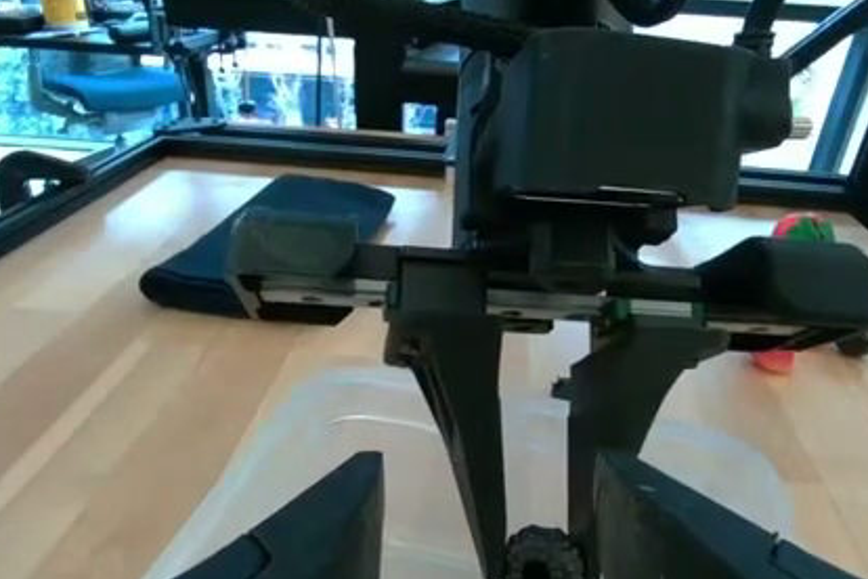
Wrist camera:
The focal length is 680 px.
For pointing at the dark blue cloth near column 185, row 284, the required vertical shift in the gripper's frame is down.
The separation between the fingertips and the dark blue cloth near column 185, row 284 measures 37.8 cm.
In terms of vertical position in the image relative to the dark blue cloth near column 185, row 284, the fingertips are further down.
